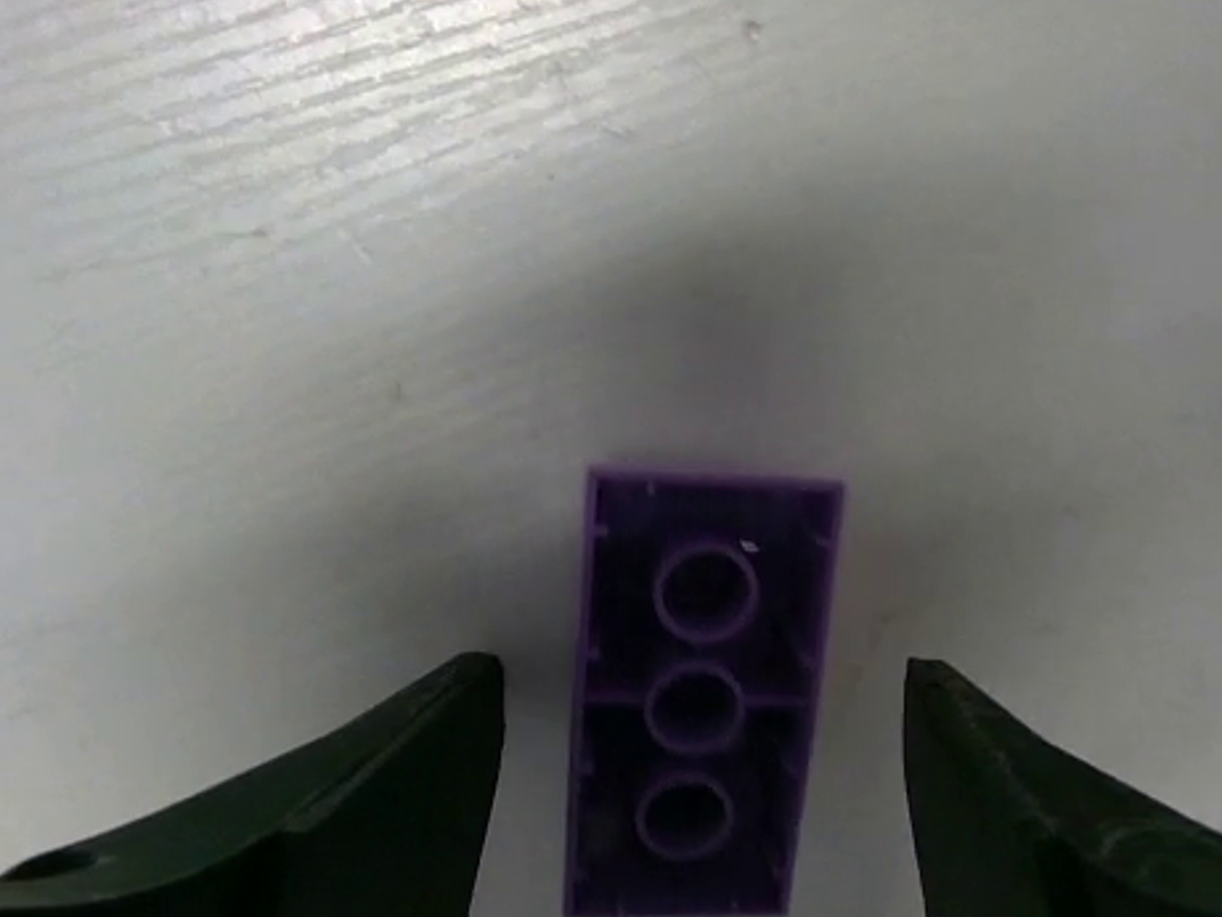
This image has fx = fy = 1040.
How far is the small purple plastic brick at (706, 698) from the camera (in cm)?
13.8
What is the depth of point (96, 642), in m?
0.141
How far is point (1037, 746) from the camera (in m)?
0.107
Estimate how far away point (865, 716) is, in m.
0.163
